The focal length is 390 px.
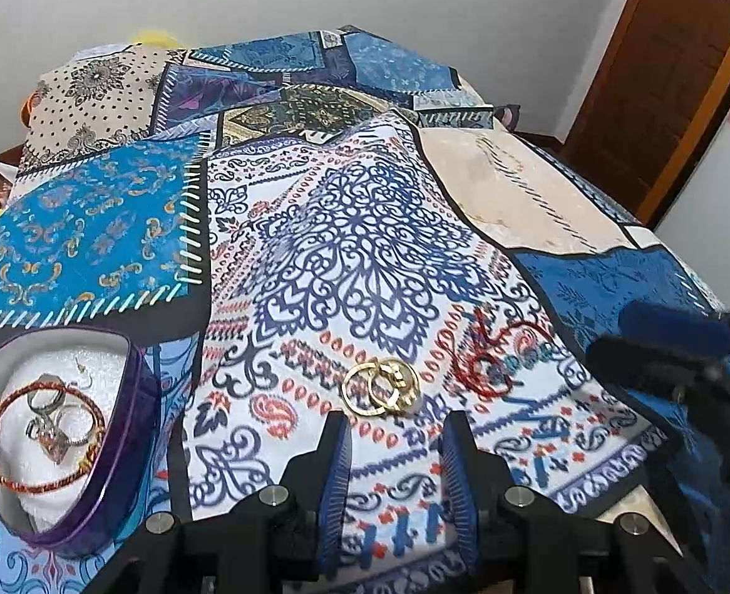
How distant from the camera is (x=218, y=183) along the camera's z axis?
0.253 metres

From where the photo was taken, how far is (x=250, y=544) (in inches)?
2.41

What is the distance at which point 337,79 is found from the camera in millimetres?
582

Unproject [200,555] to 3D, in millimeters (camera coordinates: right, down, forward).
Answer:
(-35, 51, 60)

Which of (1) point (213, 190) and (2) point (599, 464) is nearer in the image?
(2) point (599, 464)

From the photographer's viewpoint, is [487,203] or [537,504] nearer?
[537,504]

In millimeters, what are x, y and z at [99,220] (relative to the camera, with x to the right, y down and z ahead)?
(-187, -57, 219)

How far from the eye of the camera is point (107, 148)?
15.48 inches

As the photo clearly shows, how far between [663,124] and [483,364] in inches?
72.92

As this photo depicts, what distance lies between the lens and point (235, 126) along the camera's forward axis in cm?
36.7

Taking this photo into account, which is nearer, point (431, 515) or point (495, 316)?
point (431, 515)

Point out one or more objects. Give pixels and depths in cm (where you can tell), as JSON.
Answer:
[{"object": "gold rings", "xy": [380, 387]}, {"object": "purple box", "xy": [129, 418], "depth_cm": 12.5}]

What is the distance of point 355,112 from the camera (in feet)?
1.410

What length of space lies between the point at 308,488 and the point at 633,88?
210.9 centimetres

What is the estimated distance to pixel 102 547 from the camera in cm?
10.3

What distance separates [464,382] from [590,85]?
222.6 cm

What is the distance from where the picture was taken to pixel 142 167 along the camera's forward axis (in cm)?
28.1

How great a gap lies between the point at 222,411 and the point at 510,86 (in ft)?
6.598
